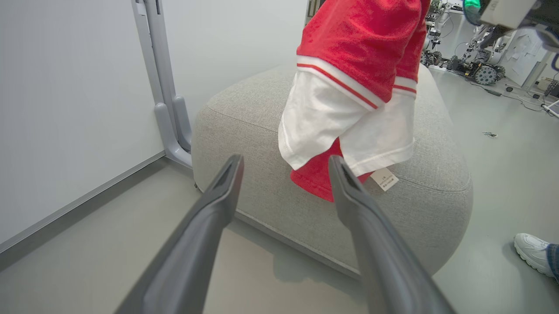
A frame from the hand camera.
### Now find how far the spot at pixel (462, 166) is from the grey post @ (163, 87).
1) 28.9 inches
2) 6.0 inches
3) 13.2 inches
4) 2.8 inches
1)

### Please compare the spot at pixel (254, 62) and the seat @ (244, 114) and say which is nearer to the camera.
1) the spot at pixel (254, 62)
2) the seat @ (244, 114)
2)

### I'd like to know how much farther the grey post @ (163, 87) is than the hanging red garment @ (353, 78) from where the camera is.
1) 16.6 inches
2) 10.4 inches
1)

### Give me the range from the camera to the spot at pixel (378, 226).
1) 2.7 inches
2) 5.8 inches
1)

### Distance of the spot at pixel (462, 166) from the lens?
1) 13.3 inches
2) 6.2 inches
1)

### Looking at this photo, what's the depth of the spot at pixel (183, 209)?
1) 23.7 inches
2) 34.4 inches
1)

